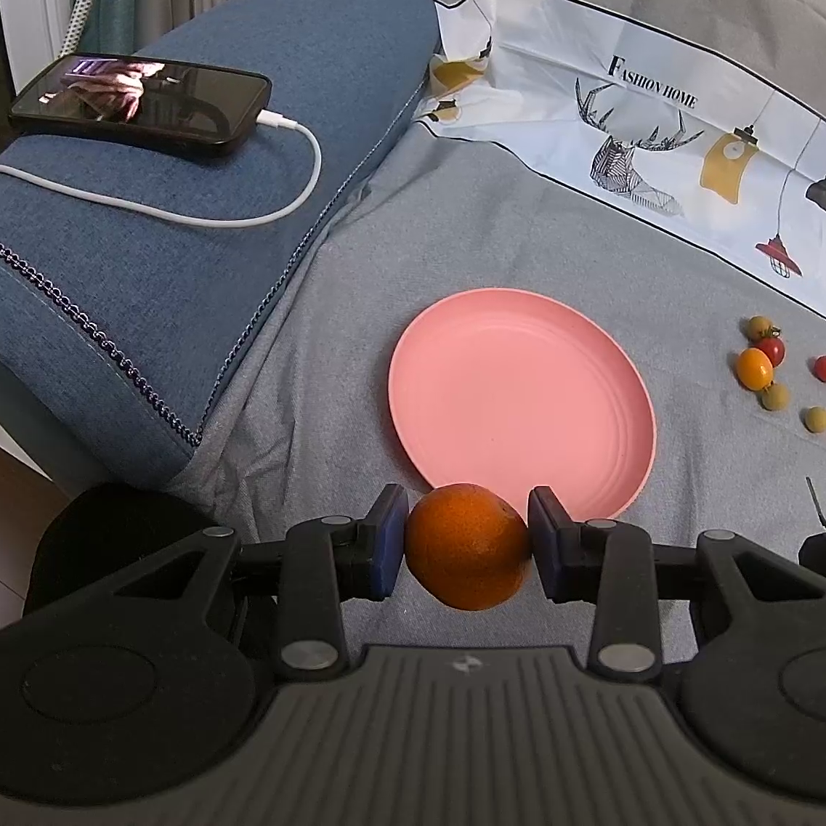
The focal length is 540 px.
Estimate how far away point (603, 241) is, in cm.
52.5
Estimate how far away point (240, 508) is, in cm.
28.8
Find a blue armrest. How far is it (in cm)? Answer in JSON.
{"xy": [123, 319], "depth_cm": 20.4}
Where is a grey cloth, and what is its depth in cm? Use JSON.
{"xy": [297, 440], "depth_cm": 31.0}
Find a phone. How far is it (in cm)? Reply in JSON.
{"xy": [184, 109], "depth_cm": 23.8}
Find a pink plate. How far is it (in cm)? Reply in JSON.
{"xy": [511, 394], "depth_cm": 38.9}
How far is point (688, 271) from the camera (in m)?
0.538
